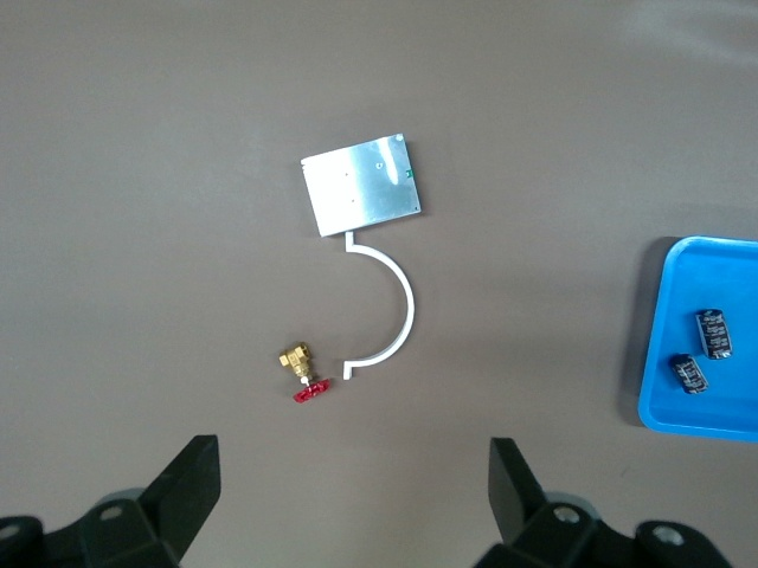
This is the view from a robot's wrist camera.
Prompt: In order to align with the curved white hook, should the arm translate left or right?
Response: left

Prompt: Check the distance from my fingertips to the shiny metal plate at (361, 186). Use centimetres. No need to be exact. Don't use digits.
Response: forty-five centimetres

